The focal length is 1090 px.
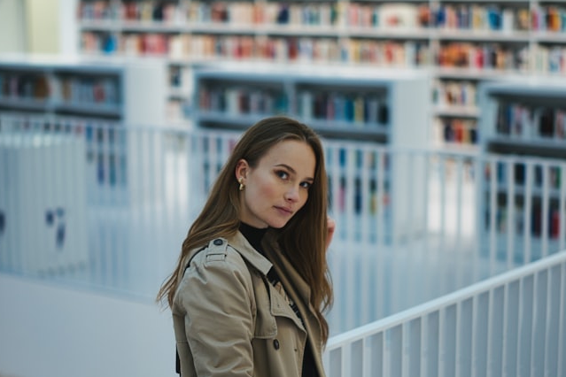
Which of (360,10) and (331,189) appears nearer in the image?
(331,189)

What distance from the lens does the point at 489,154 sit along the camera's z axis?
780 cm

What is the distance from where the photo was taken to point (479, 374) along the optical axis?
2895 millimetres

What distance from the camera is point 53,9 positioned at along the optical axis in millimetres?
16444

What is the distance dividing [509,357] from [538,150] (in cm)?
497

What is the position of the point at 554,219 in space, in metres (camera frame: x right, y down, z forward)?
(1.86, 0.22, 7.52)

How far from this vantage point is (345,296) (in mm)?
6206

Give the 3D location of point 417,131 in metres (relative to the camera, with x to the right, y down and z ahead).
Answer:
(0.99, -0.42, 8.04)

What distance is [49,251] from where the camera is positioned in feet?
23.6

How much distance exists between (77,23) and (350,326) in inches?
283

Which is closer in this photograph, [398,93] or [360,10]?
[398,93]

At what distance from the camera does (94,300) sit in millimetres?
6859

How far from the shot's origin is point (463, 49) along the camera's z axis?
9.65 metres

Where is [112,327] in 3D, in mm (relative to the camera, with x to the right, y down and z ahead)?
(-1077, 879, 6820)

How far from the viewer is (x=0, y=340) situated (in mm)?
7386

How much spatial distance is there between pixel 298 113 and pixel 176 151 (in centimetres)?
244

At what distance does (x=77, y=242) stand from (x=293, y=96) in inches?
93.4

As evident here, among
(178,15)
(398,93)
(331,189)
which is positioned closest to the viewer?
(331,189)

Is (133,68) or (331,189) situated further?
(133,68)

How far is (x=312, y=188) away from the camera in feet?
7.00

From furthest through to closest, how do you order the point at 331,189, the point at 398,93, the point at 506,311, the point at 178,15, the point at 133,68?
1. the point at 178,15
2. the point at 133,68
3. the point at 398,93
4. the point at 331,189
5. the point at 506,311

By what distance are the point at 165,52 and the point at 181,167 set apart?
2.03 meters

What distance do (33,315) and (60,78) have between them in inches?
155
